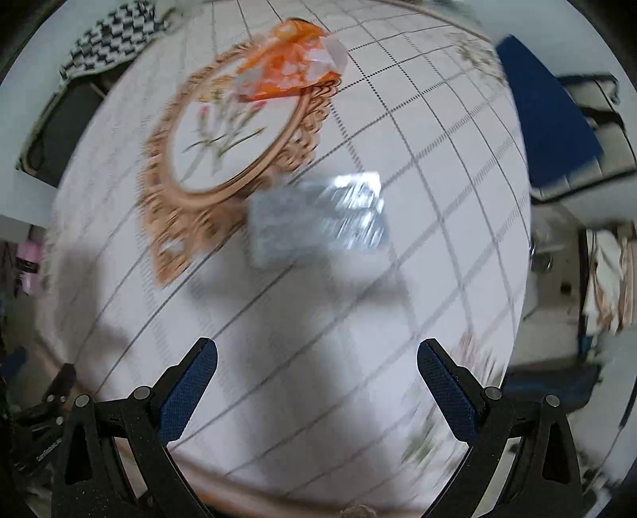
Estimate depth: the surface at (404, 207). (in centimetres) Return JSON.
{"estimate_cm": 20.0}

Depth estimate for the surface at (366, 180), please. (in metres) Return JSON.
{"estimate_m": 0.202}

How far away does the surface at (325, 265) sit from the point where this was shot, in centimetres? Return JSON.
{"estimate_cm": 19.9}

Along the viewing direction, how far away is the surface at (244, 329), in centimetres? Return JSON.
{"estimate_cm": 19.9}

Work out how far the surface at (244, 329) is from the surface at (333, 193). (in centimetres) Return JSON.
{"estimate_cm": 13.9}

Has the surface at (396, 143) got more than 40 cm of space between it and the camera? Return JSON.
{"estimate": false}

